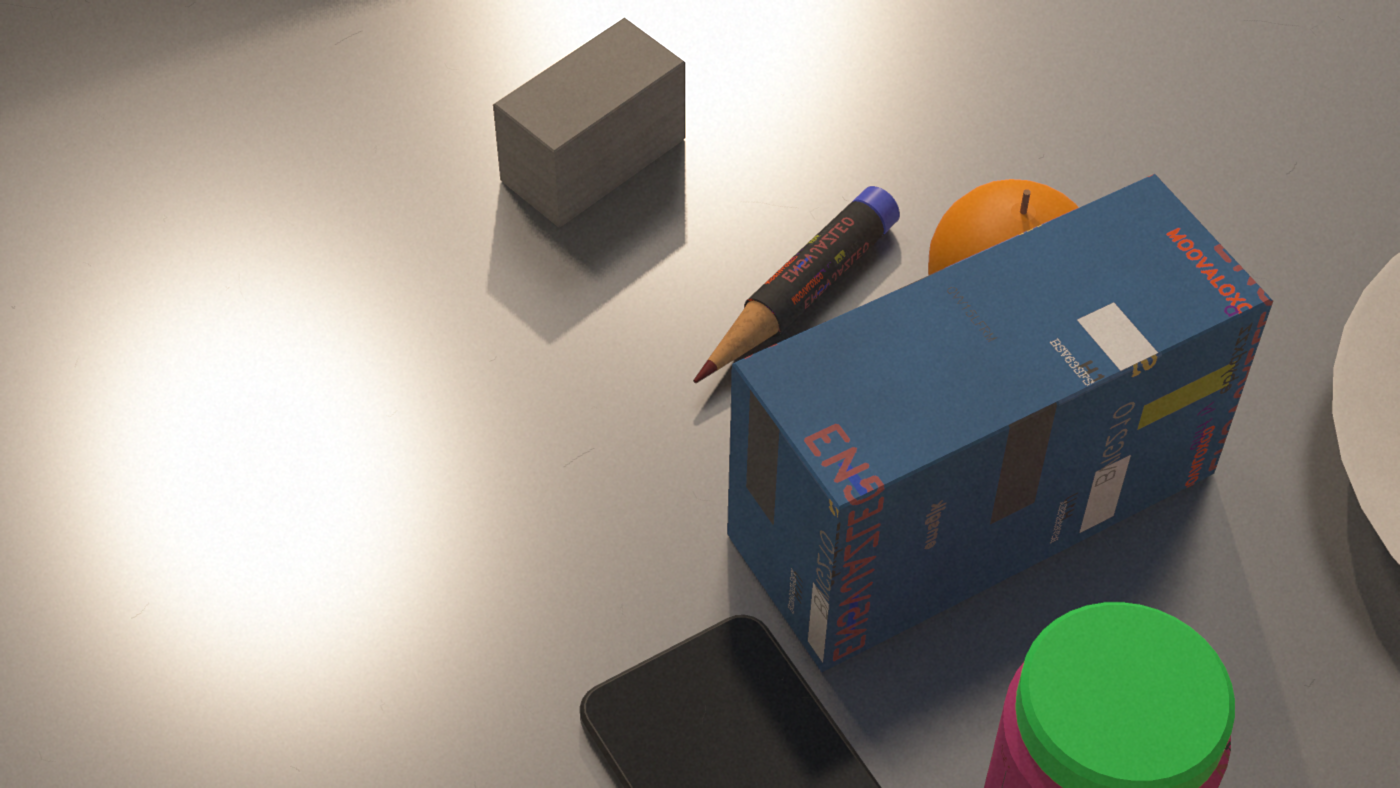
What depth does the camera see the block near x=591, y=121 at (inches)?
Around 31.3 in
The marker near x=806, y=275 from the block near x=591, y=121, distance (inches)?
Around 3.8 in
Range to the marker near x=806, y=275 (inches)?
Around 31.0 in
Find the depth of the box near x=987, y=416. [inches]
Around 25.6 in
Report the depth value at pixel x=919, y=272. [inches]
Around 31.9 in
